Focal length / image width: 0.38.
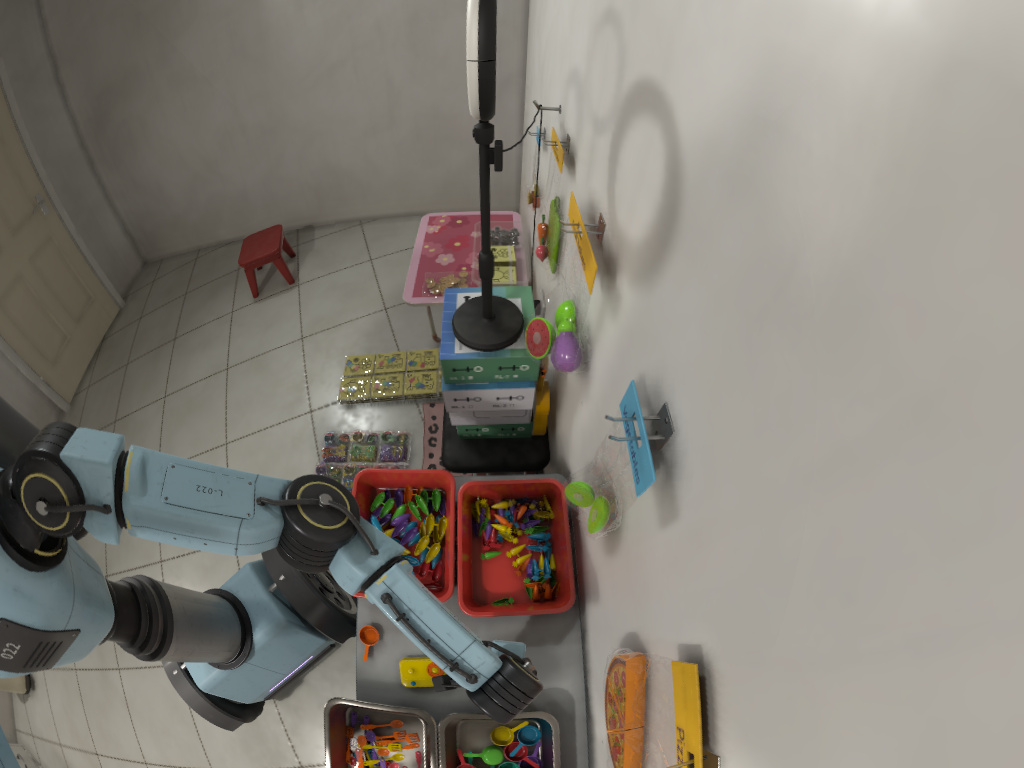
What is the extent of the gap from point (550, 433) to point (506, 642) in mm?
672

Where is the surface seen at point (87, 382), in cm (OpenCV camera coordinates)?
(-259.5, -0.9, 134.7)

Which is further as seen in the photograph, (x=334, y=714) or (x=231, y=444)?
(x=231, y=444)

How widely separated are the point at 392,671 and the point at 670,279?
754mm

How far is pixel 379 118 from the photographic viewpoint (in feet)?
5.079

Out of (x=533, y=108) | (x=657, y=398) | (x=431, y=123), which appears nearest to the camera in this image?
(x=657, y=398)

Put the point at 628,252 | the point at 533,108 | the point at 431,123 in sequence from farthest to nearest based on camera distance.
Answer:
the point at 431,123 → the point at 533,108 → the point at 628,252

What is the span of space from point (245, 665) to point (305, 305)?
60.14 inches

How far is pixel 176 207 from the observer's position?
1686 millimetres

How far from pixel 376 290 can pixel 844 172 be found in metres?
1.804

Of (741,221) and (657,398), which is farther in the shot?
(657,398)

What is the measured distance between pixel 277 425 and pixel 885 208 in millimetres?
1603

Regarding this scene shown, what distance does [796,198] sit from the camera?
14.6cm

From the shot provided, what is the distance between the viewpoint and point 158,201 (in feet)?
5.264

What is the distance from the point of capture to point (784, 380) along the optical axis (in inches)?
6.84

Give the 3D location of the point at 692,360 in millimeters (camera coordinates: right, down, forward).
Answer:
(141, -18, 282)

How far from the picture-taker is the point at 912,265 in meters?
0.085

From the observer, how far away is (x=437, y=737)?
48.4 centimetres

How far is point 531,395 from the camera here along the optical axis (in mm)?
830

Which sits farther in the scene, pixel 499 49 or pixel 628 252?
pixel 499 49

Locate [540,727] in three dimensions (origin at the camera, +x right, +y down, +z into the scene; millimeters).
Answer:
(51, 611, 500)

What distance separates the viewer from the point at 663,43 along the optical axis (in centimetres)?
23.9

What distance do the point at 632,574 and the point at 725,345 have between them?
0.299 metres
